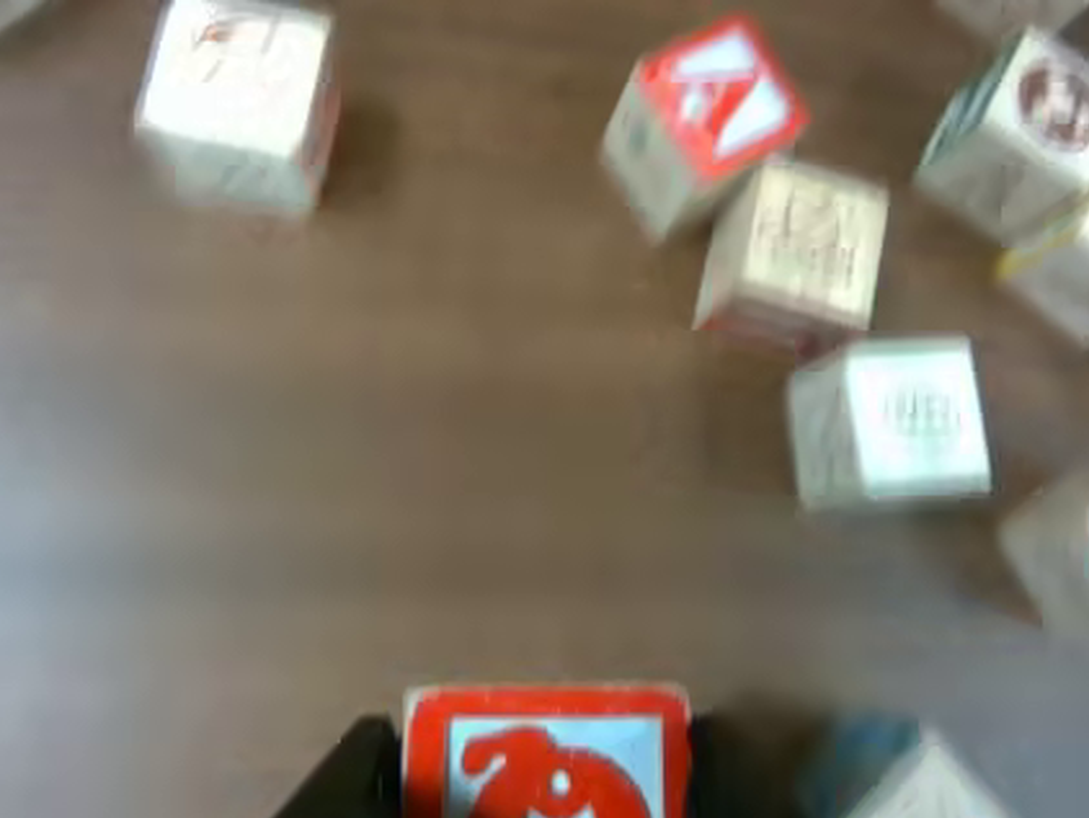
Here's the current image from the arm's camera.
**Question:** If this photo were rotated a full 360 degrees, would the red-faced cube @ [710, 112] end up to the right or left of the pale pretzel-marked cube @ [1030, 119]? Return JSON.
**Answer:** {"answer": "left"}

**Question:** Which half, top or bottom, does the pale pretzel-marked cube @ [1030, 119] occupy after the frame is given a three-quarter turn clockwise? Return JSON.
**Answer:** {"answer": "top"}

